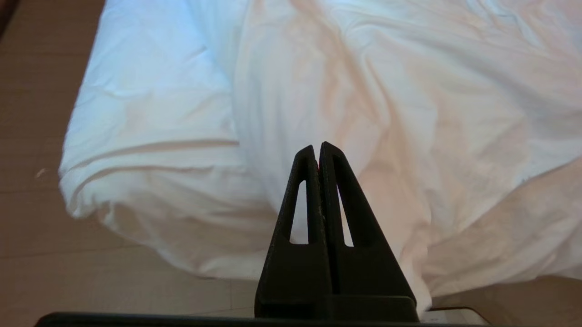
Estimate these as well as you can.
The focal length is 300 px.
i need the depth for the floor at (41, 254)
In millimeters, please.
799 millimetres
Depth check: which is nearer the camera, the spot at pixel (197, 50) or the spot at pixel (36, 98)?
the spot at pixel (197, 50)
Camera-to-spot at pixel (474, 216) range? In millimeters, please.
363 millimetres
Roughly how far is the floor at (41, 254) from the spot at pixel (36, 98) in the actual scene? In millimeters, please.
536 millimetres
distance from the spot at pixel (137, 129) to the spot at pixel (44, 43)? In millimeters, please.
1134 millimetres
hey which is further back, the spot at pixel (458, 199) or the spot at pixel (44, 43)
the spot at pixel (44, 43)
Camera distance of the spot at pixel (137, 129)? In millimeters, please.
329 millimetres
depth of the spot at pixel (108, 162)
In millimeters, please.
321 millimetres
